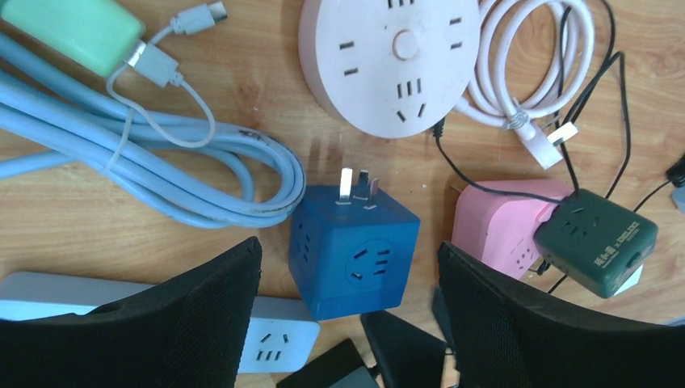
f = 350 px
If you swept your gaze across the photo from one side edge to the other, which edge, left or right, should you start from to reach the white power strip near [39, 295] as early as possible? Answer: left
Where should a text box go to avoid covering the white power strip, left or right? Answer: right
Would the green charger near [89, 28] survive a crop that discards everything to the right of the gripper? Answer: yes
